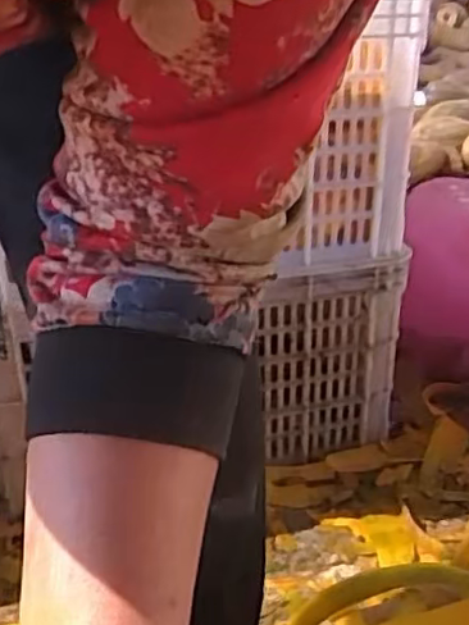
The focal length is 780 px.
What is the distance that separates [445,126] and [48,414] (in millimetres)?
2054

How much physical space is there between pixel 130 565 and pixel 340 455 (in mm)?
742

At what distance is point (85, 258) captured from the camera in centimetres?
30.0

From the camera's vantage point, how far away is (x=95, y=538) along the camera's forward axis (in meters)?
0.252

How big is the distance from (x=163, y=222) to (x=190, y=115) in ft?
0.148

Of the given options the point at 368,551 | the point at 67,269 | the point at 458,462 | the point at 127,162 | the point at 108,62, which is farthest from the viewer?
the point at 458,462

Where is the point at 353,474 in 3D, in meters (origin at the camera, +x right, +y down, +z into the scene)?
(0.147, 0.200, 0.946)

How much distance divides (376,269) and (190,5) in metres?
0.692

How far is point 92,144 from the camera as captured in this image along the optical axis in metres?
0.274

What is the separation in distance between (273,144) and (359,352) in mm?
681

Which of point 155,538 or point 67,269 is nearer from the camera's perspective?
point 155,538

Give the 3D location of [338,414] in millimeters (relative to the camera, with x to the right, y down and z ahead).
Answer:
(129, 126, 952)

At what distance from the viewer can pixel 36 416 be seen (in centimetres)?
30.3

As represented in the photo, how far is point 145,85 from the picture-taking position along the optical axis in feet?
0.785

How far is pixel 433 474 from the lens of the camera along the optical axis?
0.959 meters

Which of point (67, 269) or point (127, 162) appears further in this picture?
point (67, 269)

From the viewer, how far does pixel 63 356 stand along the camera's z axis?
306mm

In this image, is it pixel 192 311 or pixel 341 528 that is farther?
pixel 341 528

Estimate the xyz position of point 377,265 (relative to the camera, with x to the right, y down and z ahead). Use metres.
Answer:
(0.163, -0.053, 0.882)

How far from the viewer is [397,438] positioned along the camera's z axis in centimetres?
103.4

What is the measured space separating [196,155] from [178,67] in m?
0.030

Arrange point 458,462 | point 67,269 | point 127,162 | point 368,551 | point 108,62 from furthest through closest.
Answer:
point 458,462 → point 368,551 → point 67,269 → point 127,162 → point 108,62

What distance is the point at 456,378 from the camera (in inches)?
41.91
